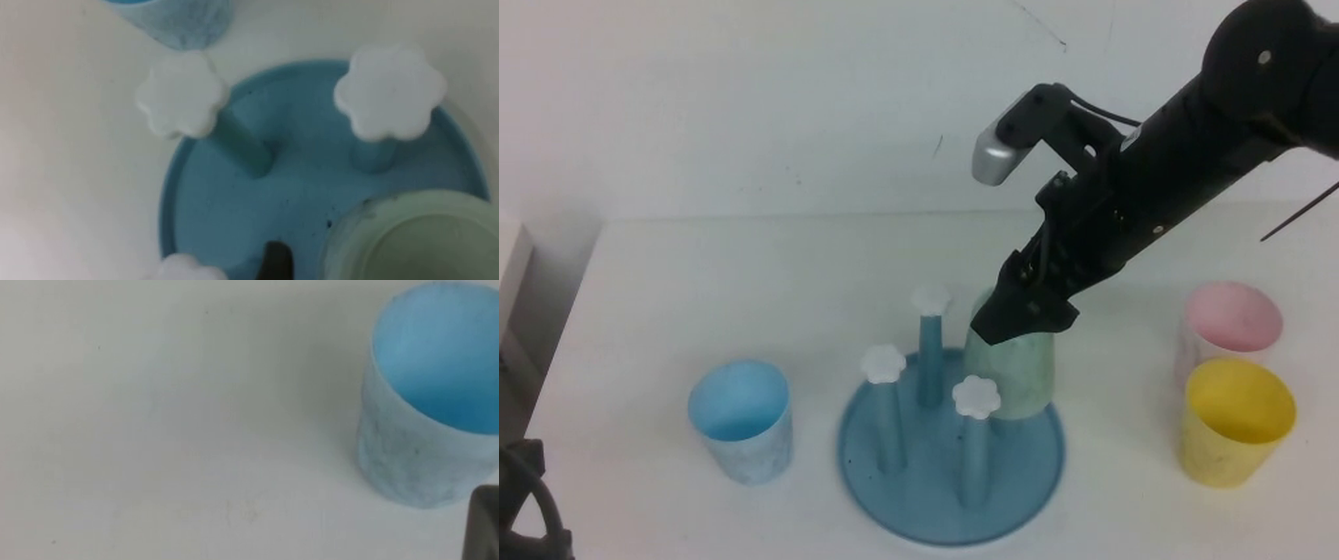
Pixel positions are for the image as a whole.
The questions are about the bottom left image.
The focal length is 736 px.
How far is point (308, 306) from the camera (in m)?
0.450
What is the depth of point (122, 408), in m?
0.396
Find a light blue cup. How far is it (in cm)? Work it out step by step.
Position in the image: (459, 392)
Edges: (444, 506), (484, 285)
Size in the image = √((484 - 444)² + (506 - 285)²) = 225 px
Actual size ≈ 10.9 cm
Depth = focal length × actual size / size in the image = 736 × 10.9 / 225 = 35.7 cm
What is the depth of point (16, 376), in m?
0.404
